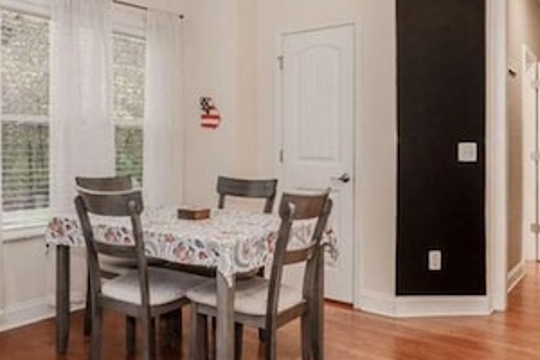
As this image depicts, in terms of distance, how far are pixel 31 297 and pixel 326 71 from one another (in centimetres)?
268

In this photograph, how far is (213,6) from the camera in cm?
436

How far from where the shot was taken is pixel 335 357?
3.14 meters

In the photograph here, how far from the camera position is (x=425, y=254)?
13.2ft

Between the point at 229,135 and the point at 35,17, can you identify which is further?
the point at 229,135

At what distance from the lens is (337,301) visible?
428 centimetres

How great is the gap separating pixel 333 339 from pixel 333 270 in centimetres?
91

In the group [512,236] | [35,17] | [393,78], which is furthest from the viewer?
[512,236]

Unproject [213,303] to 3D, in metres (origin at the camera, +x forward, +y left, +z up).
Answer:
(2.48, 0.27, -0.55)

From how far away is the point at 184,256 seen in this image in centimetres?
242

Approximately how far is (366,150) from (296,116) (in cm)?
62

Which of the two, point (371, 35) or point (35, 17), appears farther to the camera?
point (371, 35)

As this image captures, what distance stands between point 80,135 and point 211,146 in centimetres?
114

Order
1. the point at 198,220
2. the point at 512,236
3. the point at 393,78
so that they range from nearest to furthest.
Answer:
the point at 198,220
the point at 393,78
the point at 512,236

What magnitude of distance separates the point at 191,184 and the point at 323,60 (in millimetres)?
1453

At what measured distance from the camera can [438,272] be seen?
403cm

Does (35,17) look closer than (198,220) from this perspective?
No

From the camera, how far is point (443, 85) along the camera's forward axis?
395cm

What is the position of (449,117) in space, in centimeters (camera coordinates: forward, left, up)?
(397, -121, 44)

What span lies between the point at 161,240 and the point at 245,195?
1.14 m

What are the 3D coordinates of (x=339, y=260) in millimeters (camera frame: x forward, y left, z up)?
(4270, -495, -595)

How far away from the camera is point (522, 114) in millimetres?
5189

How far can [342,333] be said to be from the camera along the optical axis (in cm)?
355
